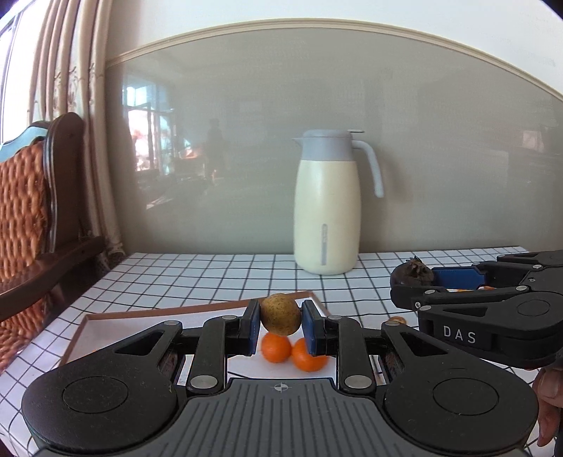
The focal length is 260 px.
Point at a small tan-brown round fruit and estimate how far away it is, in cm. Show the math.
Pixel: (280, 313)
Opposite edges: (280, 293), (280, 335)
Apparent span = 335 − 293 = 42 px
Physical span ≈ 2.3 cm
Distance = focal length × physical span ÷ apparent span = 260 × 2.3 ÷ 42 = 14.2 cm
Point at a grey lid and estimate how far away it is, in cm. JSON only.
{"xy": [319, 132], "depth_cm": 42.8}
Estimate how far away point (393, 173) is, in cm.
56.3
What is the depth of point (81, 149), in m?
0.510
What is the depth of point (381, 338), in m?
0.089
